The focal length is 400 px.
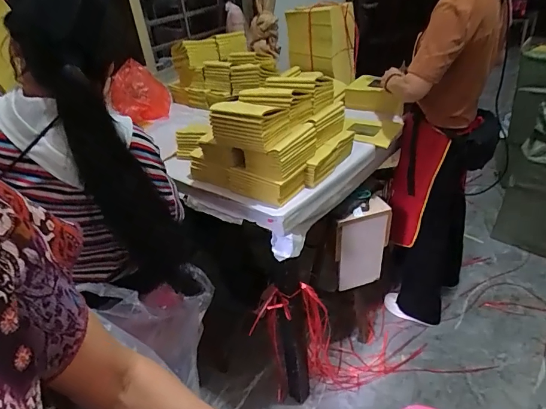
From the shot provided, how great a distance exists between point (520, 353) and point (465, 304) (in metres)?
0.294

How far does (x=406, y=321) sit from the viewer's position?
163.0 centimetres

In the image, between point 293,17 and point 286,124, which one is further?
point 293,17

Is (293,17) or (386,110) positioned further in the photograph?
(293,17)

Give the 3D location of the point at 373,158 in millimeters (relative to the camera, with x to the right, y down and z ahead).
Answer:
(324, -147, 1286)

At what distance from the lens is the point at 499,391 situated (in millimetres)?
1385

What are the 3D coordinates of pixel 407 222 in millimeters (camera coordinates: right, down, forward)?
(462, 61, 1376)

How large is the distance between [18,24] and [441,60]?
37.55 inches

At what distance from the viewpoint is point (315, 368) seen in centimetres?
149.0

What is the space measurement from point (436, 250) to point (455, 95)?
76.3cm

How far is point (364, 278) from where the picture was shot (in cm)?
134.7

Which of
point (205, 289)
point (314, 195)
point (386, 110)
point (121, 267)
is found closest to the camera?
point (121, 267)

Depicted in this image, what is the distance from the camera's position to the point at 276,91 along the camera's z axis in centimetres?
108.2

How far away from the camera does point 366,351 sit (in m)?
1.543

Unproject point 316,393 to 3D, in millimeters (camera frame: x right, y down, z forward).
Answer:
(155, 677, 1433)

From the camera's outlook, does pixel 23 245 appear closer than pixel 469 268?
Yes

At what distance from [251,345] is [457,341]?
2.547ft

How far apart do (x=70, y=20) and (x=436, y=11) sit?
0.847m

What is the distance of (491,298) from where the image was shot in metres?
1.686

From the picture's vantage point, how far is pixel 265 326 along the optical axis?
4.715ft

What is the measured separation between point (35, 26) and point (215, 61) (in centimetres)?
95.8

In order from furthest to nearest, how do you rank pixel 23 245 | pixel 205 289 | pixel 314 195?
pixel 205 289
pixel 314 195
pixel 23 245

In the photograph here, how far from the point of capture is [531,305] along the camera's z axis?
1611 mm
